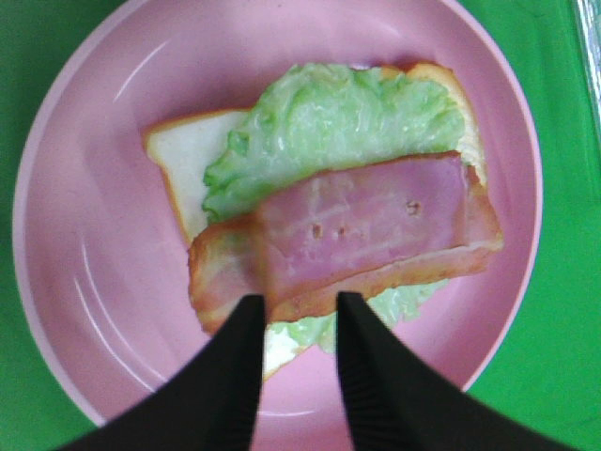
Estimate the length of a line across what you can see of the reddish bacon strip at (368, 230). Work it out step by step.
Physical size ≈ 12.8 cm
Edges: (190, 281), (486, 198)
Size in the image = √((486 − 190)² + (281 − 198)²) = 307 px
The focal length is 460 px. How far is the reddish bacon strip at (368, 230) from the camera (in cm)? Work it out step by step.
Depth = focal length × physical size ÷ size in the image = 460 × 12.8 ÷ 307 = 19.2 cm
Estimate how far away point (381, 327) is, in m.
0.098
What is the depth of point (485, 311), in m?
0.222
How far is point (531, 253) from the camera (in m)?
0.213
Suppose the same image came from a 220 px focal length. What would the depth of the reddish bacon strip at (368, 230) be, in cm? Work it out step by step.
Depth = focal length × physical size ÷ size in the image = 220 × 12.8 ÷ 307 = 9.2 cm
